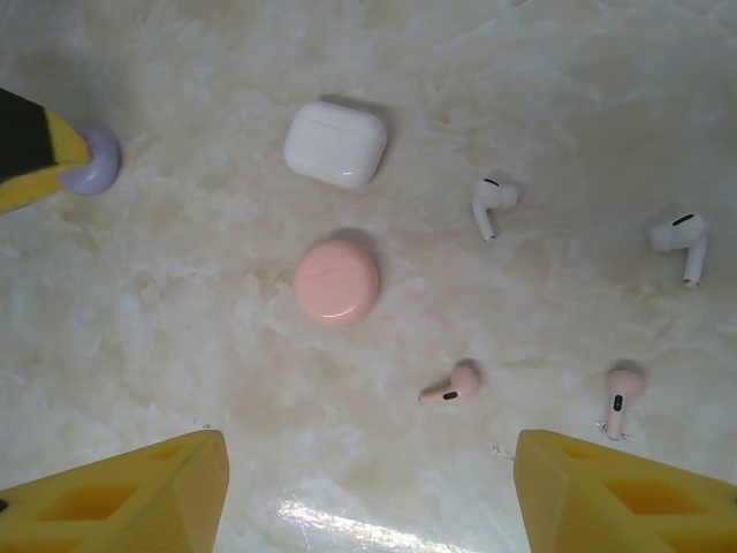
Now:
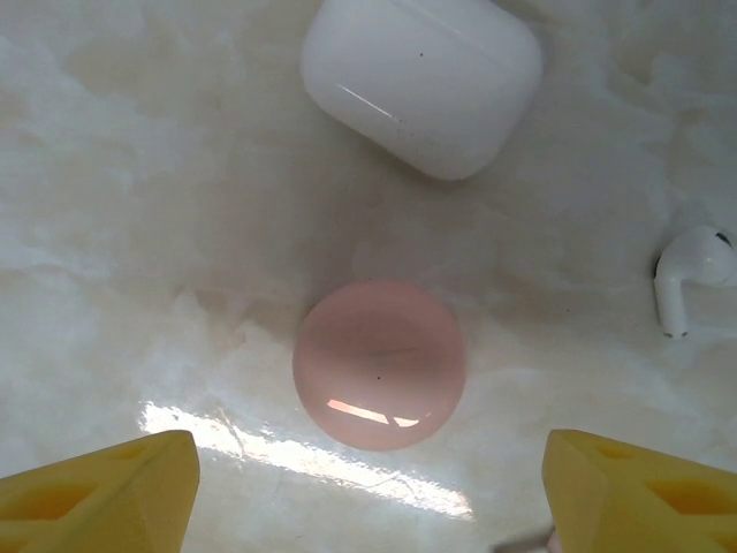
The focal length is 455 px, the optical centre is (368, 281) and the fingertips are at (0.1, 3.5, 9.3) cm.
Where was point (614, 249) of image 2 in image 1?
[450, 204]
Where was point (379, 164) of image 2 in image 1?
[331, 192]
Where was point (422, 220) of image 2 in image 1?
[352, 213]
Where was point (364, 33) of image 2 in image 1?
[304, 137]
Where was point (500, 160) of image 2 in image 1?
[383, 176]
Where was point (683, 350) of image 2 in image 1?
[504, 250]
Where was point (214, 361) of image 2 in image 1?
[264, 305]
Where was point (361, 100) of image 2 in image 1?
[309, 163]
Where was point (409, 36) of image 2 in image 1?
[320, 132]
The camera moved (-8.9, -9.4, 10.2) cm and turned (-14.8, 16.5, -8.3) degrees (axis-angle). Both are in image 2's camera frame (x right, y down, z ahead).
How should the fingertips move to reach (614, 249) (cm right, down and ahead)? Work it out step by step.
Match in image 1: (450, 204)
Lens distortion: small
With the camera's turn undone = (450, 204) rotated by (14.8, -16.5, 8.3) degrees = (339, 80)
Shift in x = 339 - 614 = -275 px
Pixels from centre = 339 - 368 = -29 px
Depth = (focal length * move right - pixels from centre * move ahead) / shift = (455 * (-8.9) - (-29) * 10.2) / (-275) = (-4049.5 - (-295.8)) / (-275) = -3753.7 / (-275) = 13.6 cm
Right of the camera = (x - centre x) * depth / focal length = (614 - 368) * 13.6 / 455 = 7.4 cm
Down from the camera = (y - centre y) * depth / focal length = (249 - 281) * 13.6 / 455 = -1.0 cm
From the fingertips = (right, down, depth) - fingertips = (7.4, -1.0, 13.6) - (0.1, 3.5, 9.3) = (7.3, -4.5, 4.3) cm
If I closed now, would that point be between the fingertips? no
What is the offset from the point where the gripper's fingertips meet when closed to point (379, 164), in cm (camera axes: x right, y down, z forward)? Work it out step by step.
Match in image 1: (331, 192)
Lens distortion: small
With the camera's turn undone = (331, 192) rotated by (14.8, -16.5, 8.3) degrees = (207, 33)
Shift in x = 207 - 379 = -172 px
Pixels from centre = 207 - 368 = -161 px
Depth = (focal length * move right - pixels from centre * move ahead) / shift = (455 * (-8.9) - (-161) * 10.2) / (-172) = (-4049.5 - (-1642.2)) / (-172) = -2407.3 / (-172) = 14.0 cm
Right of the camera = (x - centre x) * depth / focal length = (379 - 368) * 14.0 / 455 = 0.3 cm
Down from the camera = (y - centre y) * depth / focal length = (164 - 281) * 14.0 / 455 = -3.6 cm
From the fingertips = (right, down, depth) - fingertips = (0.3, -3.6, 14.0) - (0.1, 3.5, 9.3) = (0.2, -7.1, 4.7) cm
If I closed now, would that point be between the fingertips? no
